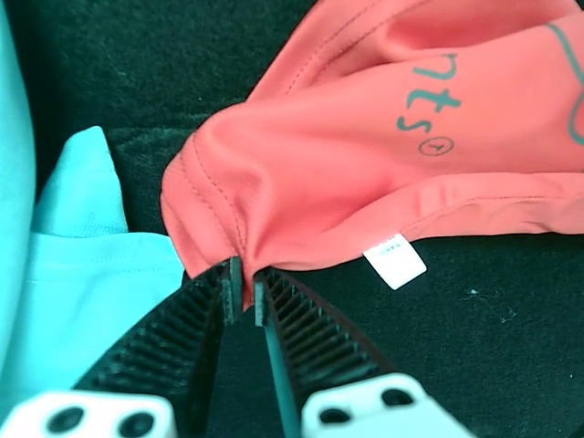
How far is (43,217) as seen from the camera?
0.611 ft

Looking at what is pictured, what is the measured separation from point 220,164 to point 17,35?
10.9cm

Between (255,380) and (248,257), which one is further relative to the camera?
(255,380)

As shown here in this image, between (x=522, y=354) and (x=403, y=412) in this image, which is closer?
(x=403, y=412)

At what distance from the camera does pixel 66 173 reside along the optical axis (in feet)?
0.604

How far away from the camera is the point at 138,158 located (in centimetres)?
18.7

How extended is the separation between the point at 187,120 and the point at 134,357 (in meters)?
0.118

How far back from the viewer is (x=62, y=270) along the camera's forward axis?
0.612 feet

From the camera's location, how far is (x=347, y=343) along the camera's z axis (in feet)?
0.309

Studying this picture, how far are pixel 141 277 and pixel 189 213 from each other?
0.057m

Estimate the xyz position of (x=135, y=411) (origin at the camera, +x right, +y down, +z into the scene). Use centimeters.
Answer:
(-2.7, 3.4, 7.2)

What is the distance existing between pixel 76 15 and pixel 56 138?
5.3cm

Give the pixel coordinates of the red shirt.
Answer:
[301, 182]

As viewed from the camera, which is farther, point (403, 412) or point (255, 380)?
point (255, 380)

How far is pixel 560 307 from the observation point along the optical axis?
210 mm

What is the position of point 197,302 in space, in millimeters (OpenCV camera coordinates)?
(-26, 23, 113)

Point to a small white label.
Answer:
(395, 259)

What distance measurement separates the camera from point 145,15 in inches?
6.62

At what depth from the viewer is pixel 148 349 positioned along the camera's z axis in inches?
3.63
